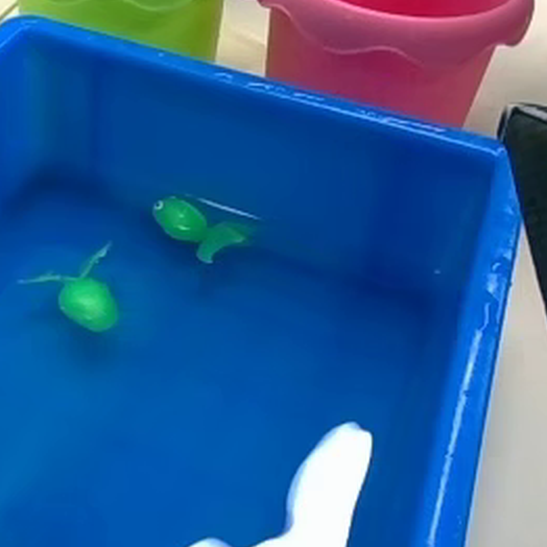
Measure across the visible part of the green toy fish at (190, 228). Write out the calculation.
True size ≈ 3.1 cm
Endpoints: (153, 213), (230, 246)
Apparent size = √((230 - 153)² + (246 - 213)²) = 84 px
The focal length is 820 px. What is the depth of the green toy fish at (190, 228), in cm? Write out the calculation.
Depth = focal length × true size / apparent size = 820 × 3.1 / 84 = 30.3 cm
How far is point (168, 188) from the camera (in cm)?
31.1
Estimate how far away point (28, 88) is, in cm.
30.7
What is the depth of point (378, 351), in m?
0.279
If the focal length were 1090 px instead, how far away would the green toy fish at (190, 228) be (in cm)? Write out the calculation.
Depth = focal length × true size / apparent size = 1090 × 3.1 / 84 = 40.2 cm
